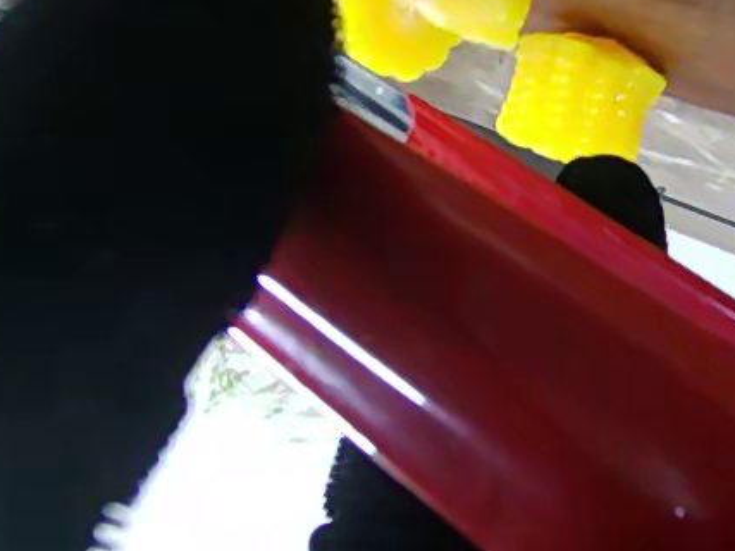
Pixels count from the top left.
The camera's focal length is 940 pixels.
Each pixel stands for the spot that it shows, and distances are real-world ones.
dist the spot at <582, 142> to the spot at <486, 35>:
6.7 centimeters.
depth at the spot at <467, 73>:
44.6 centimeters.
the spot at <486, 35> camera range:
21.2 centimeters.
